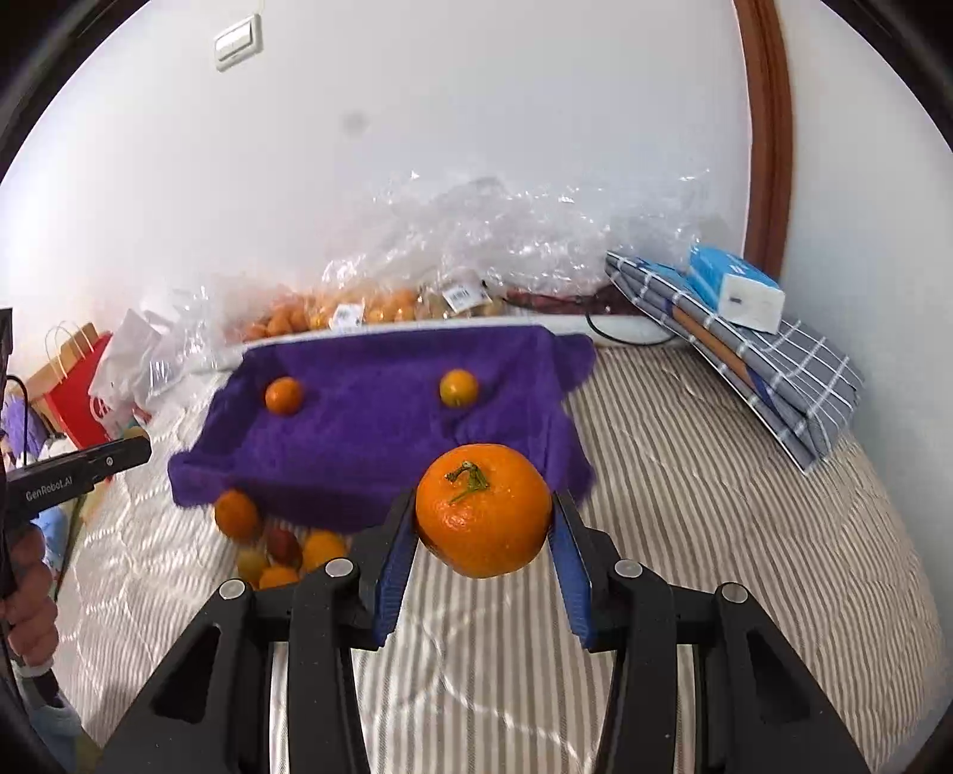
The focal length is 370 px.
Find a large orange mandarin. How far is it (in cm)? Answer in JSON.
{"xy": [484, 515], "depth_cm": 9.6}
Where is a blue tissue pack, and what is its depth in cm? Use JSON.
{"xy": [739, 286], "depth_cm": 31.2}
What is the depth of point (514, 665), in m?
0.16
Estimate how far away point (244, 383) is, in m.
0.34
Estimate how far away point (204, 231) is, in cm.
44.6
